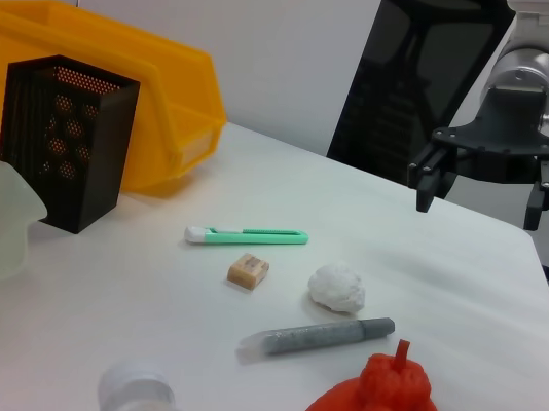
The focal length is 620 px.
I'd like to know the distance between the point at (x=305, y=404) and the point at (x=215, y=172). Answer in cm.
Around 35.9 centimetres.

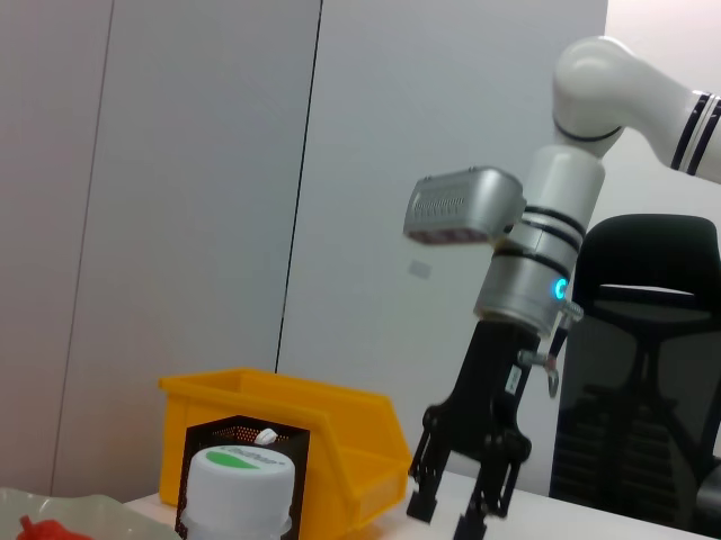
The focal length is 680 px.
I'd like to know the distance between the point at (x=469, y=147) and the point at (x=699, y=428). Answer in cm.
Around 101.5 centimetres.

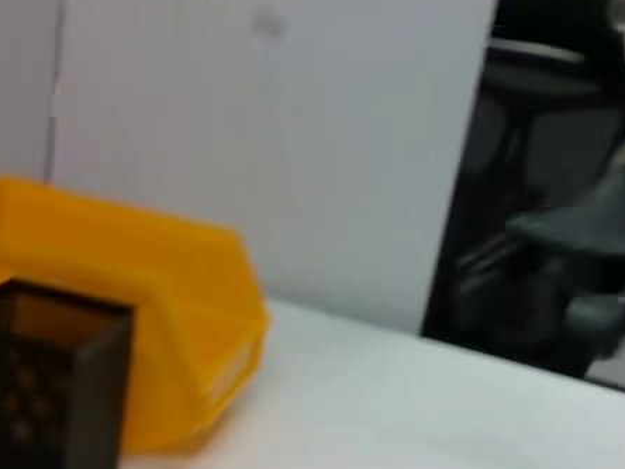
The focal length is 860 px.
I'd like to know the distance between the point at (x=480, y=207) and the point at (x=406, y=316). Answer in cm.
Around 89.4 centimetres.

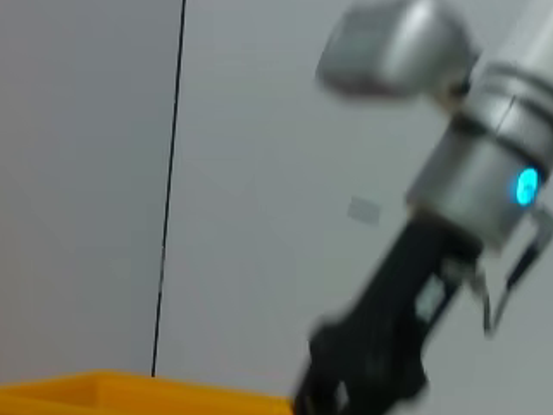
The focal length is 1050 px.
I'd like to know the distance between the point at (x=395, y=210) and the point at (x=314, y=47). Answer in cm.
Around 16.8 centimetres.

